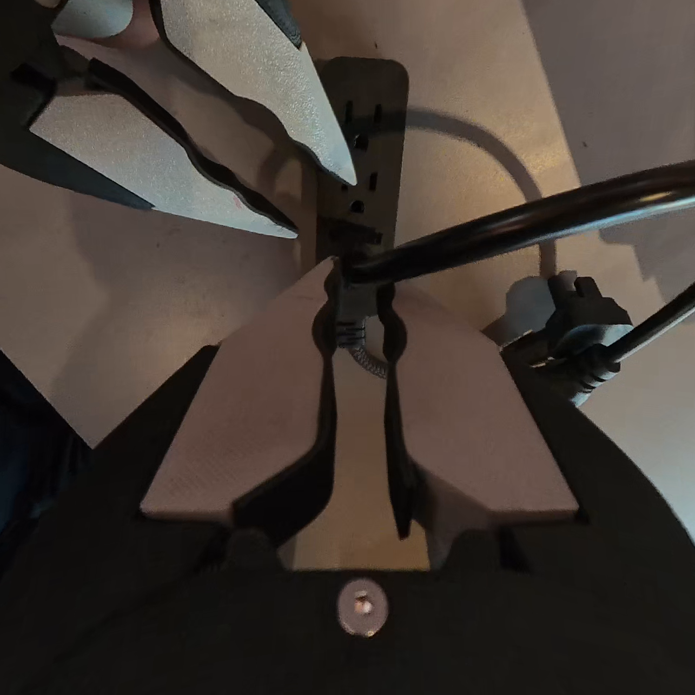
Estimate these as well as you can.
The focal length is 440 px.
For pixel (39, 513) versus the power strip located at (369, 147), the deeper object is pixel (39, 513).
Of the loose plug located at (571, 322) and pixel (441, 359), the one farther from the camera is the loose plug located at (571, 322).
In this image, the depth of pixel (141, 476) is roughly 7.2 cm.
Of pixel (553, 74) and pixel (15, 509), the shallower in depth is pixel (553, 74).
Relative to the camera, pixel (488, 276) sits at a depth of 23.9 cm.
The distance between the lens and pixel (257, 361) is 9.3 cm.
